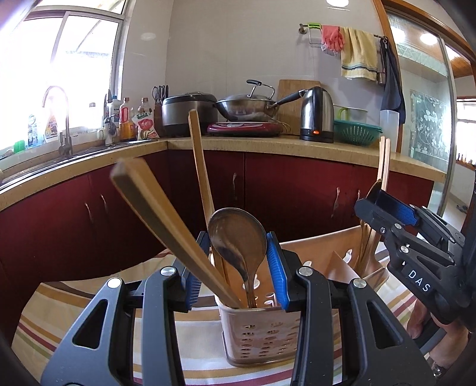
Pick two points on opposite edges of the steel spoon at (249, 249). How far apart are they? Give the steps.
Physical span ~ 2.9 cm
Opposite edges: (228, 263), (266, 240)
Span in the image = sqrt((266 - 228)**2 + (263 - 240)**2) = 44 px
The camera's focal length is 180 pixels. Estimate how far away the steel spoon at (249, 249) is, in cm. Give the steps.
Distance = focal length * physical span / span in the image = 180 * 2.9 / 44 = 11.9 cm
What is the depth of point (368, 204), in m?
0.13
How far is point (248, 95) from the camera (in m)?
0.71
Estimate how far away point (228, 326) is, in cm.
9.8
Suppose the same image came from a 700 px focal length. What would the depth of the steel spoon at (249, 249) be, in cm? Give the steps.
Distance = focal length * physical span / span in the image = 700 * 2.9 / 44 = 46.1 cm
